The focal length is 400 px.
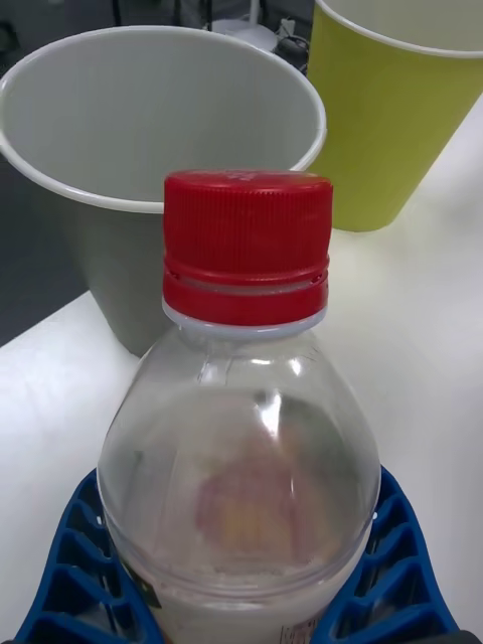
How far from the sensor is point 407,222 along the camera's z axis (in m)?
0.55

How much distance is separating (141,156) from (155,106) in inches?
1.92

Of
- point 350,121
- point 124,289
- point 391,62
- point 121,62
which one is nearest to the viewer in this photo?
point 124,289

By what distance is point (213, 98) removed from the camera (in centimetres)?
33.9

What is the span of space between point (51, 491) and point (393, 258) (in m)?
0.46

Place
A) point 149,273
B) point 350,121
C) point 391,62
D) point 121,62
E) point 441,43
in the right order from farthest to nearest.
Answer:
point 441,43 > point 350,121 > point 391,62 > point 121,62 > point 149,273

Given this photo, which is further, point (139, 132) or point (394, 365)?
point (394, 365)

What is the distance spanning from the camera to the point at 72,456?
1.117ft

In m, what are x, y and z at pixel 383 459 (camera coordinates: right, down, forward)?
(0.134, 0.126, 0.365)

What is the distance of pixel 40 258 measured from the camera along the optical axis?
1462mm

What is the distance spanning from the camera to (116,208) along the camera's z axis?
0.640 feet

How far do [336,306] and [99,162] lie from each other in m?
0.29

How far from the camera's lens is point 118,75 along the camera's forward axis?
12.48 inches

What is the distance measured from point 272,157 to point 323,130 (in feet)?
0.30

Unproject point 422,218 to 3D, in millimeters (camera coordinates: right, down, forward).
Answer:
(258, -149, 557)

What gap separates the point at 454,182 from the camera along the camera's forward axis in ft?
2.01

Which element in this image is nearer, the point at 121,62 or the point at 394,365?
the point at 121,62

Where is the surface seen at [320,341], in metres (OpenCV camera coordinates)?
(0.087, 0.019, 0.429)

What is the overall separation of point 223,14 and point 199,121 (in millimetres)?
3062

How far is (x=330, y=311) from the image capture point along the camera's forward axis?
0.45 metres

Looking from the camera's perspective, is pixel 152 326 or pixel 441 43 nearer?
pixel 152 326

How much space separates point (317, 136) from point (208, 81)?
147 mm

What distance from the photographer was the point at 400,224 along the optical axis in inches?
21.49
